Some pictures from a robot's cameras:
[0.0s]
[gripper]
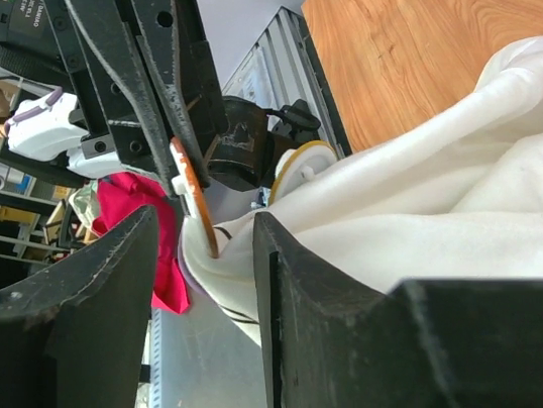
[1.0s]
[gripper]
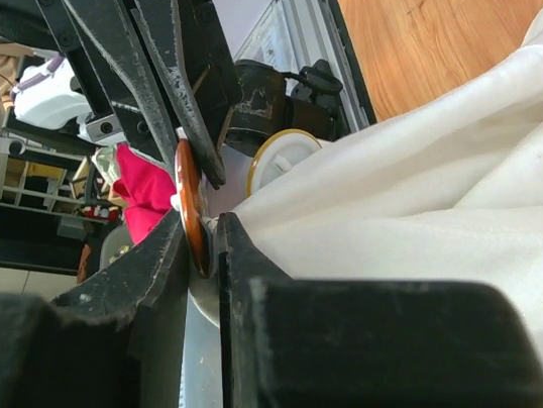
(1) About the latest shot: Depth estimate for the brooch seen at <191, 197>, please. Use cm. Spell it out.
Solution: thirteen centimetres
